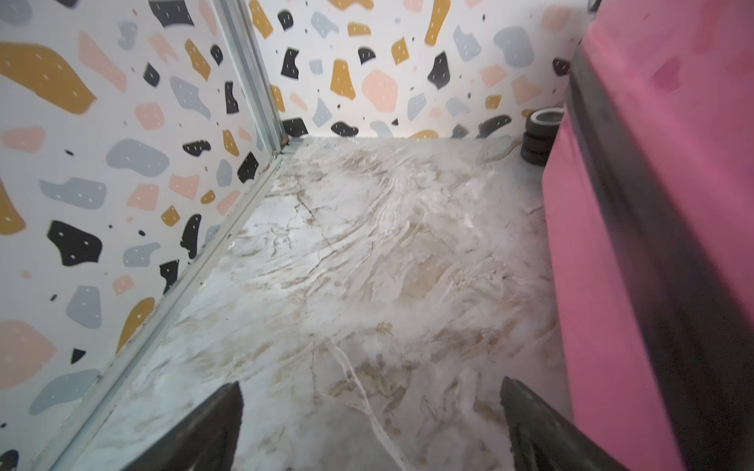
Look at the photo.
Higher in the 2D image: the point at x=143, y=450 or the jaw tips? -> the jaw tips
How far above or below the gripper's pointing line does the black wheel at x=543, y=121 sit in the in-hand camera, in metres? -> up: 0.068 m
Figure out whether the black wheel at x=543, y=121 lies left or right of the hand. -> right
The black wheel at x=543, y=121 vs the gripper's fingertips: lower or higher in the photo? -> higher
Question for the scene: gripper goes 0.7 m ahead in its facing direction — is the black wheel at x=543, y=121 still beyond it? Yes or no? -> no
